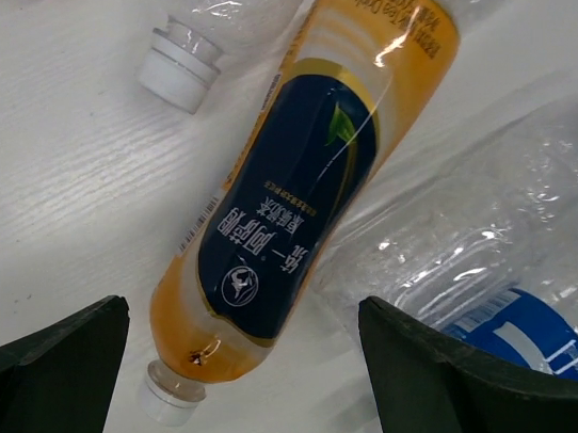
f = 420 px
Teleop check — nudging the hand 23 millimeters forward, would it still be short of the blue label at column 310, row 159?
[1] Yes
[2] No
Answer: [1] Yes
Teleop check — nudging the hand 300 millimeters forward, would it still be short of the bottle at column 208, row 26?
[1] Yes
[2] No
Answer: [2] No
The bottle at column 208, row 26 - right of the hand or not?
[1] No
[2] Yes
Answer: [1] No
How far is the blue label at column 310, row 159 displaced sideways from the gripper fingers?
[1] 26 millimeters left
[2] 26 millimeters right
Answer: [2] 26 millimeters right
